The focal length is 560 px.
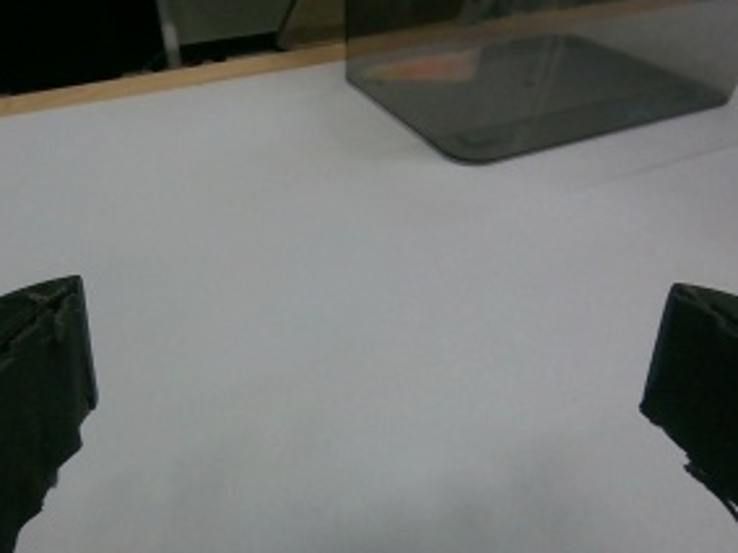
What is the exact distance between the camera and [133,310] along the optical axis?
0.22 meters

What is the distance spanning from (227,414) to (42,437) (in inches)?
4.67

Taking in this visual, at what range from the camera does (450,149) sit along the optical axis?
1.062ft

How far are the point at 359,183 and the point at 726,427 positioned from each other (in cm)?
24.1

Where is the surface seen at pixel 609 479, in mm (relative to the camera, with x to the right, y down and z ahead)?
(72, 61, 176)

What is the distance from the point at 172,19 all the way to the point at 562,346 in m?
1.62

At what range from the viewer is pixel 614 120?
0.35 m

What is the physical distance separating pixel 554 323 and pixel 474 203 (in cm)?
8.8

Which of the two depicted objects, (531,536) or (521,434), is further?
(521,434)

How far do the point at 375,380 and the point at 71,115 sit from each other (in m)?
0.30

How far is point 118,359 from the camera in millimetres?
201

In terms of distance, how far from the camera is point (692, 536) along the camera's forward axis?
0.16m

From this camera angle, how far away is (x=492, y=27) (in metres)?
0.27

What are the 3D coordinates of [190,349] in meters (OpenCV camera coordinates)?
(-0.067, 0.027, 0.207)

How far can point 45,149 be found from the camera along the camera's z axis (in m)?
0.33

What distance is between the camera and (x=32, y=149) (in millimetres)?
324

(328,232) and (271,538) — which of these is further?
(328,232)

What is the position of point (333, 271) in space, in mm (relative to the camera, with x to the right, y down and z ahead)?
(-16, -2, 247)

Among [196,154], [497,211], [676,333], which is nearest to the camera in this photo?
[676,333]

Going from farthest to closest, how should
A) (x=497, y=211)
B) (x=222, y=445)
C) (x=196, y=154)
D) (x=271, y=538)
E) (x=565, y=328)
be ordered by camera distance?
(x=196, y=154), (x=497, y=211), (x=565, y=328), (x=222, y=445), (x=271, y=538)

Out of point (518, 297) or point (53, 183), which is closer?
point (518, 297)

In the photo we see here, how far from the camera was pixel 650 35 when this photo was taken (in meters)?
0.32

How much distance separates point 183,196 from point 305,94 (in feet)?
0.48
